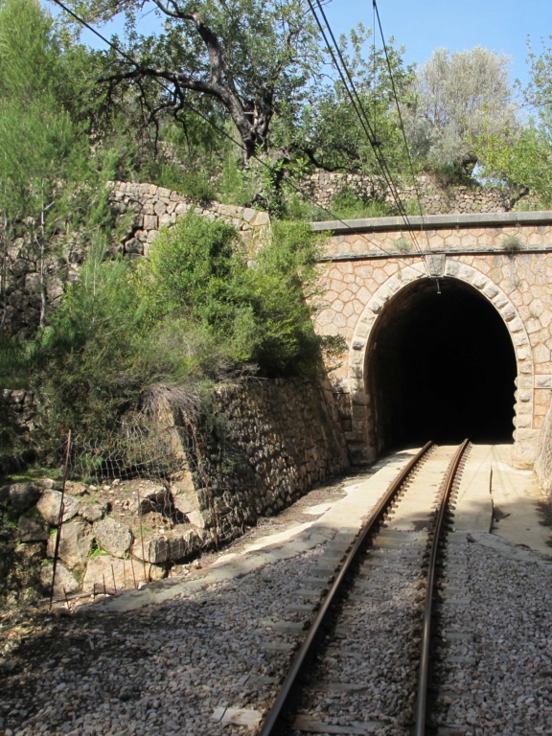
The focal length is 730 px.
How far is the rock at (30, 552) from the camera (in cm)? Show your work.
Edge pixels: (14, 551), (46, 551)
Actual size ≈ 28.1 cm
Apparent size = 46 - 14 = 32 px
Depth = focal length · actual size / apparent size = 730 · 28.1 / 32 = 641.0 cm
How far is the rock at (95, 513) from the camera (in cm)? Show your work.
Edge pixels: (80, 515), (108, 504)
Actual size ≈ 28.6 cm
Apparent size = √((108 - 80)² + (515 - 504)²) = 30 px
Depth = focal length · actual size / apparent size = 730 · 28.6 / 30 = 695.9 cm
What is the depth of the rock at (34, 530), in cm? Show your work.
Edge pixels: (16, 528), (47, 528)
Actual size ≈ 27.8 cm
Apparent size = 47 - 16 = 31 px
Depth = focal length · actual size / apparent size = 730 · 27.8 / 31 = 654.6 cm
